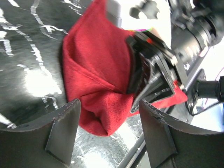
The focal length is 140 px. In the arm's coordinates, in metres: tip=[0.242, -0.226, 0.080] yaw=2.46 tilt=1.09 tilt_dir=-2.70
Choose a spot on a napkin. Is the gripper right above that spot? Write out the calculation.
Napkin: pixel (94, 115)
Where the gripper would land: (84, 100)
Error right in the image: about 0.013 m
Error up in the image: about -0.022 m
Image right, in the arm's axes = (cos(yaw), sin(yaw)) = (cos(2.46), sin(2.46)) = (-0.777, 0.630)
Image up, in the arm's axes = (-sin(yaw), cos(yaw)) = (-0.630, -0.777)
Move = error right * image right + error up * image up = 0.013 * (-0.777, 0.630) + (-0.022) * (-0.630, -0.777) = (0.004, 0.025) m
New position = tip + move = (0.242, -0.226) + (0.004, 0.025) = (0.246, -0.201) m
Length of the move = sqrt(0.004^2 + 0.025^2) = 0.025 m
Lined up (within 0.02 m)? 0.025 >= 0.02, so no
